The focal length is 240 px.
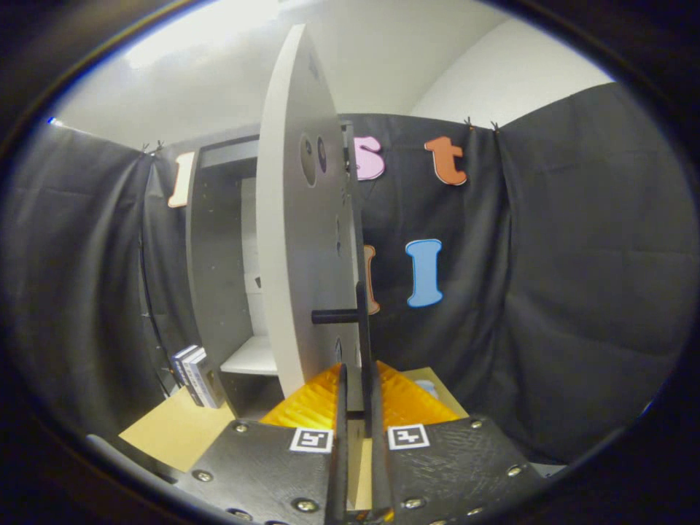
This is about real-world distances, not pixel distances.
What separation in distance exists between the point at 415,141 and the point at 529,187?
22.36 inches

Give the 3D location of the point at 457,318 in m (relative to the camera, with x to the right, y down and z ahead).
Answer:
(0.480, 0.284, 0.966)

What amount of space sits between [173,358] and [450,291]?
1.137 meters

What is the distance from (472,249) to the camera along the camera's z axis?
0.956 metres

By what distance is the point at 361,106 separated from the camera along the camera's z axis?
6.843 feet

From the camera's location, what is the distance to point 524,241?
2.839 ft

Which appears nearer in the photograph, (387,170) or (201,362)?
(201,362)

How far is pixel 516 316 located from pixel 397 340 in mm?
590

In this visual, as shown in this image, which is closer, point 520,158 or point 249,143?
point 249,143

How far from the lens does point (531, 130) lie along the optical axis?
67.7cm

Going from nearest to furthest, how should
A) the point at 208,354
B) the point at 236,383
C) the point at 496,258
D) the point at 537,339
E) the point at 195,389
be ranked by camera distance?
1. the point at 208,354
2. the point at 236,383
3. the point at 195,389
4. the point at 537,339
5. the point at 496,258

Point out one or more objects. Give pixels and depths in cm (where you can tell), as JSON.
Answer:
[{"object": "thin black handle", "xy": [362, 321]}, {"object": "white shelf", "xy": [251, 357], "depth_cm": 53.2}, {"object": "grey cabinet", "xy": [215, 277], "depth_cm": 53.5}]

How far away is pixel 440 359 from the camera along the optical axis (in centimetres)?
98.4

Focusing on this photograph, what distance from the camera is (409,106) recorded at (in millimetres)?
2064

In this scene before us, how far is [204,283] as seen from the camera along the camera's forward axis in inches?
18.88

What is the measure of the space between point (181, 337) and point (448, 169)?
1.493 meters

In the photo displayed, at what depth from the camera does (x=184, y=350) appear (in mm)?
673

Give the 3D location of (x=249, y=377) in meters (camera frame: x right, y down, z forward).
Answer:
(-0.309, 0.391, 0.595)
